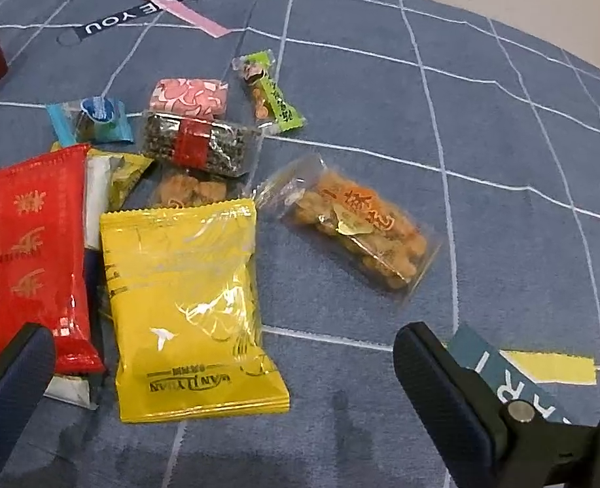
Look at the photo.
Q1. By how much does the camera's distance to the point at [304, 160] exceed its distance to the point at [255, 310], in cm? Round it.
A1. 7cm.

Q2. How far is the point at [241, 415] from me, looking through this camera, in cm? Round it.
A2. 16cm.

Q3. Identify the one closer to the camera: the point at [204, 344] or the point at [198, 101].
A3. The point at [204, 344].

Q4. Give me the depth of the point at [436, 174]. I need it in cm. Round it.
A4. 26cm.

Q5. How far off is the point at [52, 242] from whoever took this picture, in cm? Round it.
A5. 15cm.

